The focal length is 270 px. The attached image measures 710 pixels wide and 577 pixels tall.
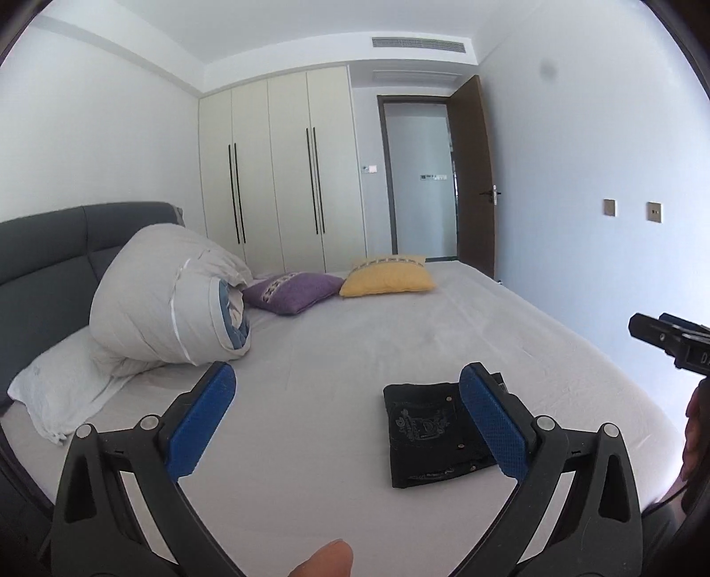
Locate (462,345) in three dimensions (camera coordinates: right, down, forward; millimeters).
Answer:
(328, 158, 769)

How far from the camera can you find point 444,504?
0.31 meters

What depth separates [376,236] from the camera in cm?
320.6

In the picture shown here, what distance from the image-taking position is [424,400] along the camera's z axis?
544mm

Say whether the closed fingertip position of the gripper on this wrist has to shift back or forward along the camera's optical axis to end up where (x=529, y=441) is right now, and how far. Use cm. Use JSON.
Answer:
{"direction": "back", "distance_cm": 7.0}

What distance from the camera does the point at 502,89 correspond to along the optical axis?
1722 mm

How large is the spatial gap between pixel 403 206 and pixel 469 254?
133.9cm

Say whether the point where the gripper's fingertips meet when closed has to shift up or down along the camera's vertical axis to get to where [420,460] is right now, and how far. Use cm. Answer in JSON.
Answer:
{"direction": "down", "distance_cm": 24.7}

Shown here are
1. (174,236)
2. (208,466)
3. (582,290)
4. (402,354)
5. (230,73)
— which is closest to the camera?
(208,466)

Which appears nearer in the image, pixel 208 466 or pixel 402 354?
pixel 208 466

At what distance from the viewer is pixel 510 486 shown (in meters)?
0.31

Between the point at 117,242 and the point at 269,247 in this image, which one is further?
the point at 269,247

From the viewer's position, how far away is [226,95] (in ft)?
7.12

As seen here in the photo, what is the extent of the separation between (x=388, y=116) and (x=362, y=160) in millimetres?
1184

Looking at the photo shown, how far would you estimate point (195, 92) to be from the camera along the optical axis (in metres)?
2.04

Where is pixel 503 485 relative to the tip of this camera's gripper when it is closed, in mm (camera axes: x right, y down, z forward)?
(245, 277, 182)

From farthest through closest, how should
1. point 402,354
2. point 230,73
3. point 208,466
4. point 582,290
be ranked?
point 230,73 > point 582,290 > point 402,354 > point 208,466

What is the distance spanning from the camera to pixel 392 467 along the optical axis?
0.39 metres

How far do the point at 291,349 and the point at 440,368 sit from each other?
472 mm

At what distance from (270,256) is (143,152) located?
1643mm

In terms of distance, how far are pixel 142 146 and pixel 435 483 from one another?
2.56 metres

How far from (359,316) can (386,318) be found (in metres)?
0.11

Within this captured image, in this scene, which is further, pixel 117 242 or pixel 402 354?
pixel 117 242

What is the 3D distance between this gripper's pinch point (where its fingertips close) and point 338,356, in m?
0.69

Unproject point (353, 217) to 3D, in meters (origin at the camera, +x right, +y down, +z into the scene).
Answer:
(0.017, -0.728, 2.606)

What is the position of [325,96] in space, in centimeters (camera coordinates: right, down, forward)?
(-26.3, -193.3, 221.7)

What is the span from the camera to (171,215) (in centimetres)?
179.1
